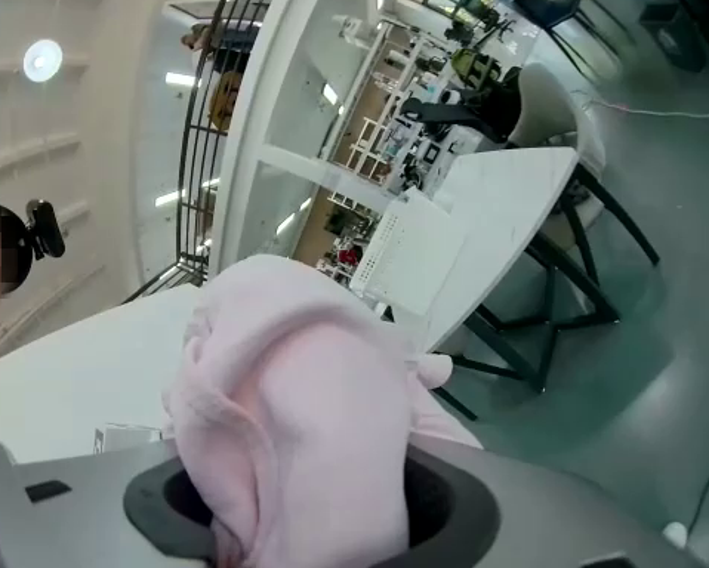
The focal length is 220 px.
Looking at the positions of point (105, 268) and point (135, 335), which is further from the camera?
point (105, 268)

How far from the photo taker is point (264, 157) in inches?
104.95

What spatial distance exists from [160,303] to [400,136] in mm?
3063

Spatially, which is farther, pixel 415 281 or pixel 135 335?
pixel 135 335

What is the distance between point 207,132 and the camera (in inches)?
99.78

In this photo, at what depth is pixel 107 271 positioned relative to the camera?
3681 millimetres

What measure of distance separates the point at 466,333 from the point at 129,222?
5599 mm

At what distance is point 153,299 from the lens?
1280 mm

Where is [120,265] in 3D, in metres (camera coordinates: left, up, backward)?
(5.507, 0.685, -3.640)

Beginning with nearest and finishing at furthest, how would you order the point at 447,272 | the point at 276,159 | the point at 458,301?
the point at 458,301 → the point at 447,272 → the point at 276,159

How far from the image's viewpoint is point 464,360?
35.62 inches

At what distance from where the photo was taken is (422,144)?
8.589 ft

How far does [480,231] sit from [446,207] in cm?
28.8

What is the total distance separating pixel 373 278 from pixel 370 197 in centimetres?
253.0

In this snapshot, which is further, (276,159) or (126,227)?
(126,227)

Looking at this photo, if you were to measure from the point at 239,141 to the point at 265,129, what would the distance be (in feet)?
1.233

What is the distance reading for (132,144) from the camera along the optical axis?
8.033 feet

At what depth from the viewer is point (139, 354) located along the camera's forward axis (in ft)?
2.981

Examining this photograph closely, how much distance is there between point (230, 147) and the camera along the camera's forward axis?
2.488m

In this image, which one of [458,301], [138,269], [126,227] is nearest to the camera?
[458,301]

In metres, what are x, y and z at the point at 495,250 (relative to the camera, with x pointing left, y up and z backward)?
(-0.349, 0.088, -0.536)

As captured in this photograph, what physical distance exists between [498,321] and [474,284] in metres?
0.878

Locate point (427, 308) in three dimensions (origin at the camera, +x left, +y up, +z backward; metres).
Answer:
(-0.224, -0.071, -0.690)
